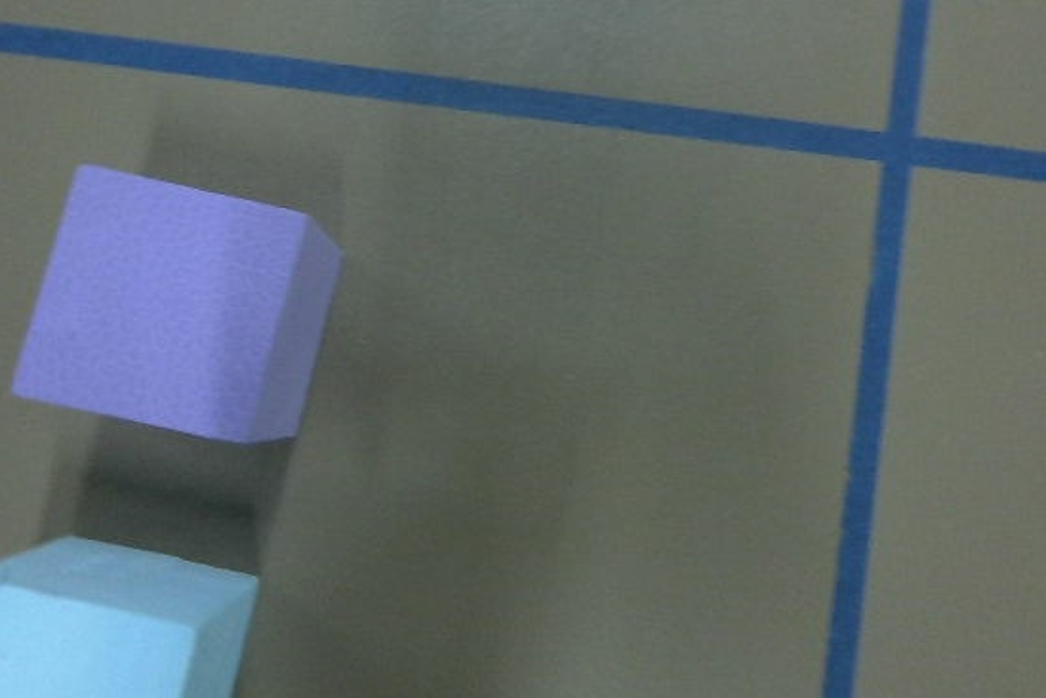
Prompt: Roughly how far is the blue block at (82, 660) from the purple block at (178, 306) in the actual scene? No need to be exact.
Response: Estimated: 9 cm.

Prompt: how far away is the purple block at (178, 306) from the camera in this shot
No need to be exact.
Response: Roughly 22 cm.

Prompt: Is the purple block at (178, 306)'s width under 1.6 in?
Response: No

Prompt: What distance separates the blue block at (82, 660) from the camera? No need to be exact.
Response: 21 cm.

